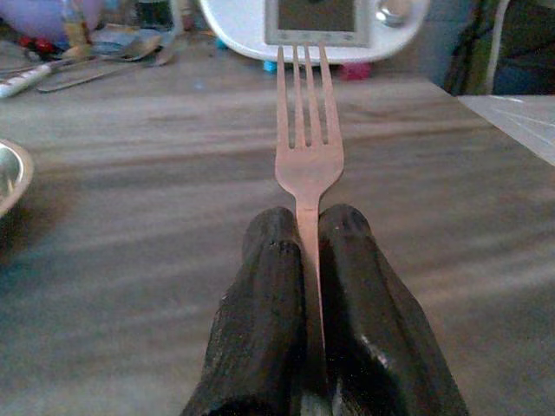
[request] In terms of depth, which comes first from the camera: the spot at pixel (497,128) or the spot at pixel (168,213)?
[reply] From the camera's viewpoint, the closer of the spot at pixel (497,128) and the spot at pixel (168,213) is the spot at pixel (168,213).
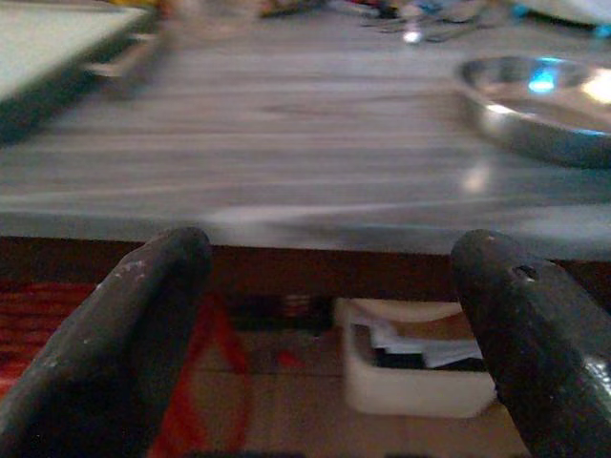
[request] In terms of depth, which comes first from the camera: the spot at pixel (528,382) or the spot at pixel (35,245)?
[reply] From the camera's viewpoint, the closer of the spot at pixel (528,382) and the spot at pixel (35,245) is the spot at pixel (528,382).
